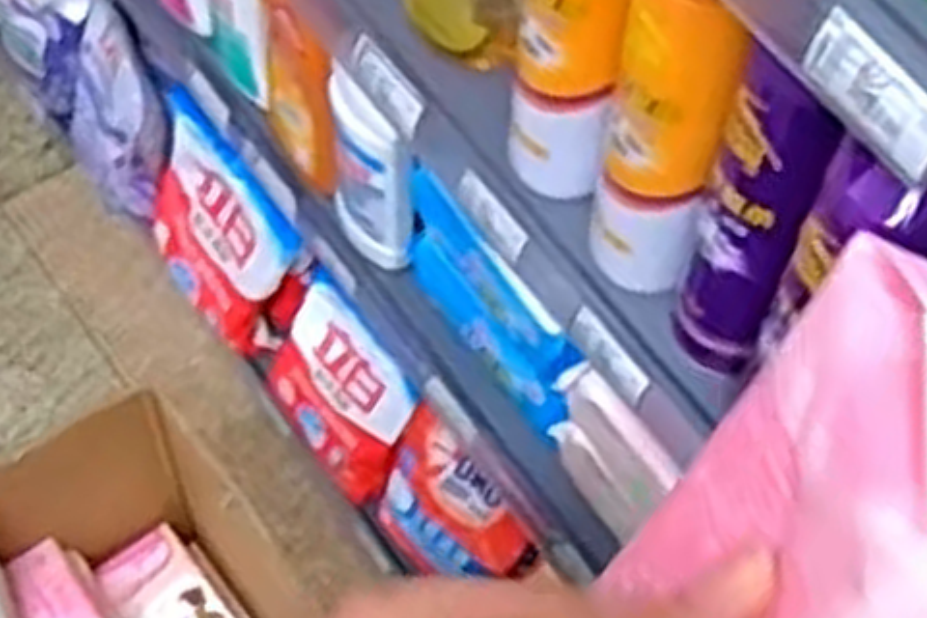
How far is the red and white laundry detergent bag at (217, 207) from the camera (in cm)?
148.3
